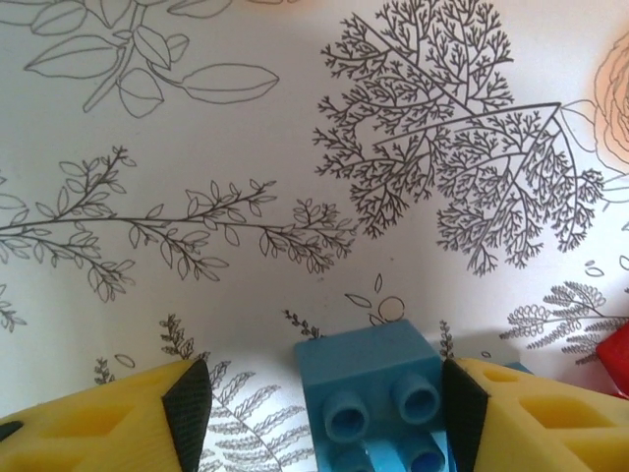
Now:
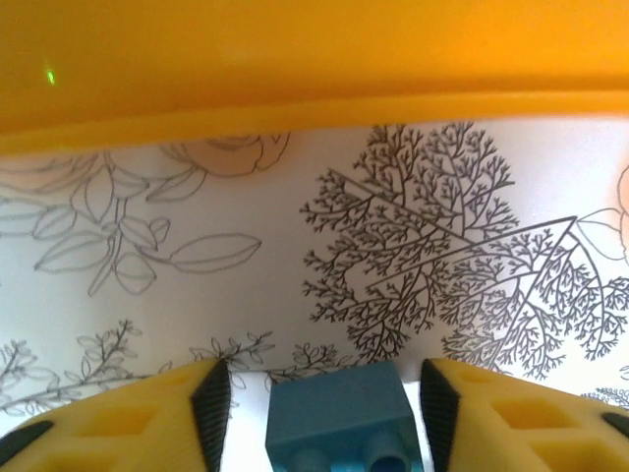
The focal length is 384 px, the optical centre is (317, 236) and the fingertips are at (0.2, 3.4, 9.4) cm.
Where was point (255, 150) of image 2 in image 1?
out of view
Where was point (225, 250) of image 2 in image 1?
[241, 81]
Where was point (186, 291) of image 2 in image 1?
[193, 121]
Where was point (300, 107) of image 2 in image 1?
out of view
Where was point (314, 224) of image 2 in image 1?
[333, 69]
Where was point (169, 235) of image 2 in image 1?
[185, 55]
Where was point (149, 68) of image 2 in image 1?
out of view
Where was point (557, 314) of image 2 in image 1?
[539, 199]
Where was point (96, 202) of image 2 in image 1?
[112, 2]
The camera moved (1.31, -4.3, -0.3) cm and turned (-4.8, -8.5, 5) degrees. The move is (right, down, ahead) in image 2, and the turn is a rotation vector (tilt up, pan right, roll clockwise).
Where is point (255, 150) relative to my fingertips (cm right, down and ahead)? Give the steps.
In image 1: out of view, so can't triangulate
Depth ~ 7.9 cm
Right of the camera = (x - centre x) * depth / focal length = (255 - 317) * 7.9 / 384 = -1.3 cm
Down from the camera = (y - centre y) * depth / focal length = (150 - 236) * 7.9 / 384 = -1.8 cm
From the fingertips = (right, down, depth) - fingertips = (-1.3, -1.8, 7.9) - (0.2, 3.4, 9.4) = (-1.5, -5.2, -1.5) cm
Would the fingertips close on that exact spot? no
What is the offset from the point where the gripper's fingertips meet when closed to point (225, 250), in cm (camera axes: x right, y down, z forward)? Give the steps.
In image 1: (241, 81)
Lens distortion: small
With the camera's turn undone = (241, 81) rotated by (4.8, 8.5, -5) degrees = (282, 51)
Parallax in y = 51 - 250 = -199 px
Pixels from centre = 51 - 236 = -185 px
Depth = (focal length * move down - pixels from centre * move ahead) / parallax = (384 * (-4.3) - (-185) * (-0.3)) / (-199) = (-1651.2 - 55.5) / (-199) = -1706.7 / (-199) = 8.6 cm
Right of the camera = (x - centre x) * depth / focal length = (225 - 317) * 8.6 / 384 = -2.1 cm
Down from the camera = (y - centre y) * depth / focal length = (250 - 236) * 8.6 / 384 = 0.3 cm
From the fingertips = (right, down, depth) - fingertips = (-2.1, 0.3, 8.6) - (0.2, 3.4, 9.4) = (-2.3, -3.1, -0.8) cm
Would the fingertips close on that exact spot? no
